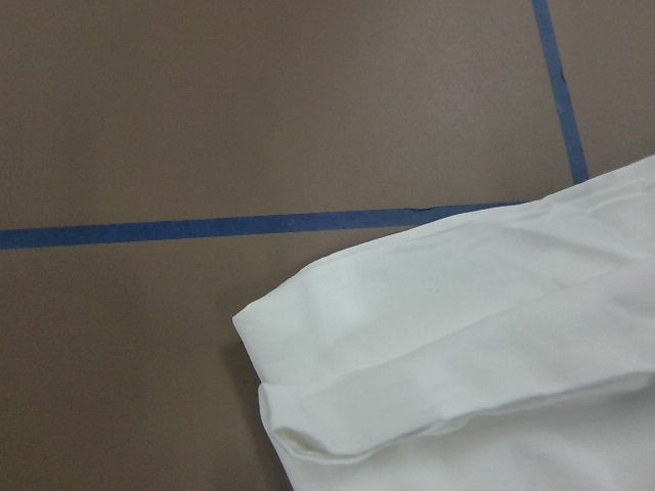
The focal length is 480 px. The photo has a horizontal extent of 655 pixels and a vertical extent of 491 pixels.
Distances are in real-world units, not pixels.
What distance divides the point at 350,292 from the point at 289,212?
5.5 cm

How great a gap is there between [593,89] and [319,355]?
0.228 metres

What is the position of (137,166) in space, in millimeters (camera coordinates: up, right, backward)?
(44, -102, -256)

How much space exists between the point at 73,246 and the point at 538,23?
300 mm

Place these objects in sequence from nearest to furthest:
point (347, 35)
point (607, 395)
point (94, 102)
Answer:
point (607, 395) < point (94, 102) < point (347, 35)

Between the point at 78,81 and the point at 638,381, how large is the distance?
331mm

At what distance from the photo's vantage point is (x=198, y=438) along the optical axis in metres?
0.226

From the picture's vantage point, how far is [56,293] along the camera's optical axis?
0.237 m

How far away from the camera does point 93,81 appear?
26.5 cm

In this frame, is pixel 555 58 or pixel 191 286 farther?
pixel 555 58

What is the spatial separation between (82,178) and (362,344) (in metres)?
0.170

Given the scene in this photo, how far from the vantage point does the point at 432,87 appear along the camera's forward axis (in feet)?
0.917

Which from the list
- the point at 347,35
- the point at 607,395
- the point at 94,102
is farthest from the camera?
the point at 347,35

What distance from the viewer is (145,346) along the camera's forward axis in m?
0.234

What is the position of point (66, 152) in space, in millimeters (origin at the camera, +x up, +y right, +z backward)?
(51, -140, -255)

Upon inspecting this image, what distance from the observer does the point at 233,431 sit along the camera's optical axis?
228 mm

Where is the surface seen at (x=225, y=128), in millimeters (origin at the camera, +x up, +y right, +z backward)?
(67, -57, -264)

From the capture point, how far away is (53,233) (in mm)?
243

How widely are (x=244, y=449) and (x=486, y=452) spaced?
114mm

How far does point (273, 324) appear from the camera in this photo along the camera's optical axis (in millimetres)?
230

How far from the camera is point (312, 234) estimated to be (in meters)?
0.253

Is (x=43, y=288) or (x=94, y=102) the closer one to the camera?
(x=43, y=288)

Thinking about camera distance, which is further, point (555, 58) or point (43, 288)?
point (555, 58)
